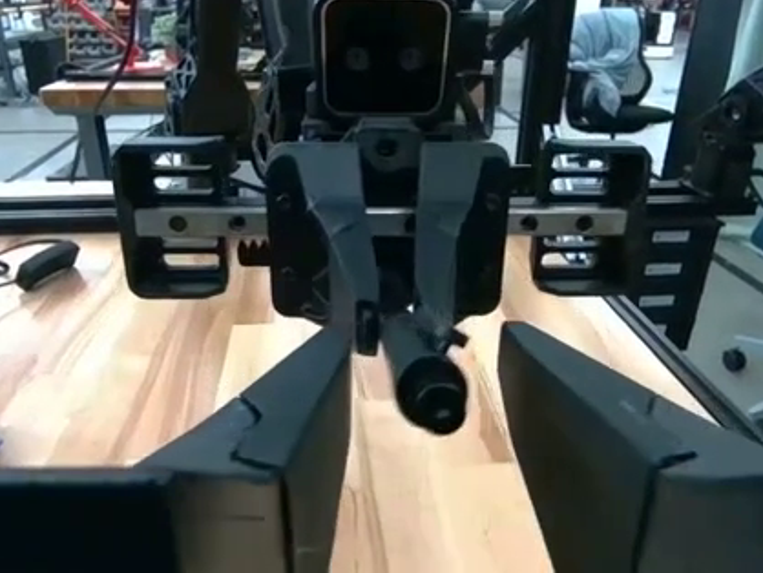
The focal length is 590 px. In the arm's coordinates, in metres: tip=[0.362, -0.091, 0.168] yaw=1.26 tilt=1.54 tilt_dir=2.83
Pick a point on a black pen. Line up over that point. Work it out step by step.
Black pen: pixel (429, 389)
Going straight down, the gripper lands at: (433, 359)
Gap right in the image ≈ -0.001 m
Gap up in the image ≈ -0.006 m
Image right, in the arm's axes = (cos(yaw), sin(yaw)) = (cos(1.26), sin(1.26)) = (0.306, 0.952)
Image up, in the arm's axes = (-sin(yaw), cos(yaw)) = (-0.952, 0.306)
Move = gap right × image right + gap up × image up = -0.001 × (0.306, 0.952) + (-0.006) × (-0.952, 0.306) = (0.005, -0.003) m
Target = tip + move = (0.362, -0.091) + (0.005, -0.003) = (0.367, -0.094) m
Distance to move = √(0.005² + (-0.003)²) = 0.006 m
Already lined up (within 0.02 m)? 0.006 < 0.02, so yes
